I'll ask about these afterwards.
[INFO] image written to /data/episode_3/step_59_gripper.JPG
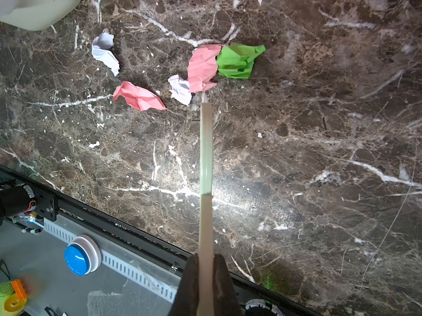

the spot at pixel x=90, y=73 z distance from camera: 13 in
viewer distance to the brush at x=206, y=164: 4 in
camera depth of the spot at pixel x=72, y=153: 15 in
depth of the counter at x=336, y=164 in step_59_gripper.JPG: 9 in
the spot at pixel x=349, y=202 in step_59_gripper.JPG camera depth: 9 in
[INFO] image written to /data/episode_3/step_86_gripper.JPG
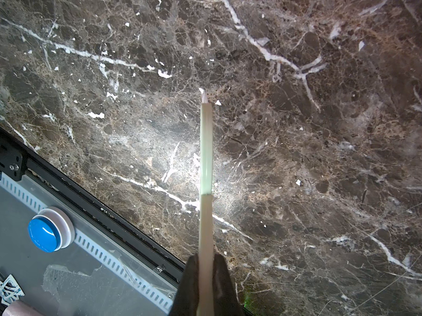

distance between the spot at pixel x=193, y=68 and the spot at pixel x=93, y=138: 8 in
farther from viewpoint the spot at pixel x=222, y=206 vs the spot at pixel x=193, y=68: the spot at pixel x=222, y=206
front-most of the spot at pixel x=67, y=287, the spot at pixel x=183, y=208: the spot at pixel x=183, y=208
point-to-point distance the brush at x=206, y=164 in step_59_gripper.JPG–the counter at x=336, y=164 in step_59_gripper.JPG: 8 in
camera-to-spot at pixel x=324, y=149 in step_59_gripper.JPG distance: 9 in
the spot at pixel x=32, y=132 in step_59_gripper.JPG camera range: 16 in
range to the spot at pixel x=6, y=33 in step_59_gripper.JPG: 15 in
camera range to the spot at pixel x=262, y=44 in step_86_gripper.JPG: 9 in
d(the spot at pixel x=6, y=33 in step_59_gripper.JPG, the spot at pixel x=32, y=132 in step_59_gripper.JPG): 8 in
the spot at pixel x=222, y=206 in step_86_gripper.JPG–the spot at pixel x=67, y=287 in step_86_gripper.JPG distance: 18 in
